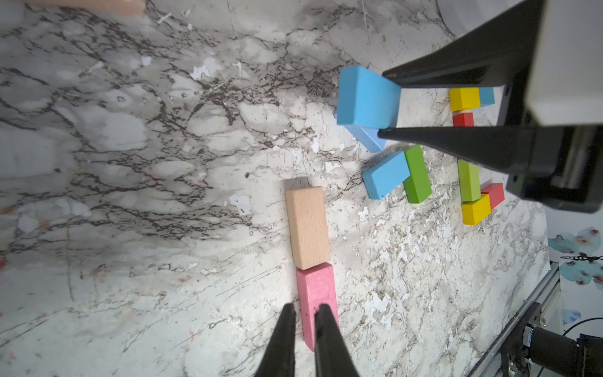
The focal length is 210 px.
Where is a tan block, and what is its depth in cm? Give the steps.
Position in the image: (306, 212)
Endpoints: (303, 189), (313, 266)
Apparent size = √((313 - 303)² + (266 - 189)²) = 78 px
Physical size ≈ 6.0 cm
Depth = focal length × physical size / apparent size = 210 × 6.0 / 78 = 16.2 cm
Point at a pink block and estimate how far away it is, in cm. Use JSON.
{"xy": [315, 279], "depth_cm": 17.0}
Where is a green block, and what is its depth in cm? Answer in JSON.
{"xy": [417, 185], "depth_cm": 24.3}
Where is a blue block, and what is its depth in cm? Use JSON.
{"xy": [386, 176], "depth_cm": 21.9}
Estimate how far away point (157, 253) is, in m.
0.133
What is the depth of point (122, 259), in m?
0.125
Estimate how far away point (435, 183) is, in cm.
29.0
